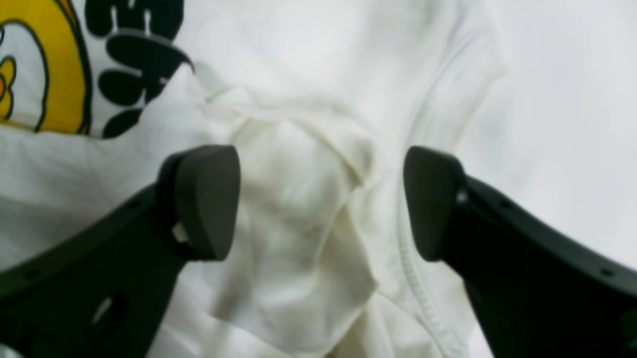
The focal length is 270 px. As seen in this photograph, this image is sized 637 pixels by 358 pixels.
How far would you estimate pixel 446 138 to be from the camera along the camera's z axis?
17.2cm

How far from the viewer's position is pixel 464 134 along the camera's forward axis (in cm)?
17.3

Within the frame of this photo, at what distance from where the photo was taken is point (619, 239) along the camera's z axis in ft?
0.564

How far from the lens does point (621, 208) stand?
0.171 metres

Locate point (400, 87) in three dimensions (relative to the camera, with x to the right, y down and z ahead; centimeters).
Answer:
(5.1, -5.8, 17.2)

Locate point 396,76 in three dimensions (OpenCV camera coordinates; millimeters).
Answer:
(49, -65, 173)

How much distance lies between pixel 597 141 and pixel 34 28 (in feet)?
1.150

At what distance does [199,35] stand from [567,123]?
0.234 metres

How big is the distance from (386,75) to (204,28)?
11.6 cm

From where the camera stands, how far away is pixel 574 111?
0.169m

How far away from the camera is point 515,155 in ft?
0.560

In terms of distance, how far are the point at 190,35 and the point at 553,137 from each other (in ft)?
0.763

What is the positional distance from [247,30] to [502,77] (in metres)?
0.162

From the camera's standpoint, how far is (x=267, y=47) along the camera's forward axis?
0.559 feet

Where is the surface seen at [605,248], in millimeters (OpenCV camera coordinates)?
(184, 45, 172)

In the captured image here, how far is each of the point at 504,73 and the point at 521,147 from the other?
0.157 feet

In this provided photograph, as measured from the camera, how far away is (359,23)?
0.558 ft

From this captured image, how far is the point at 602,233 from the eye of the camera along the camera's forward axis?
0.563ft
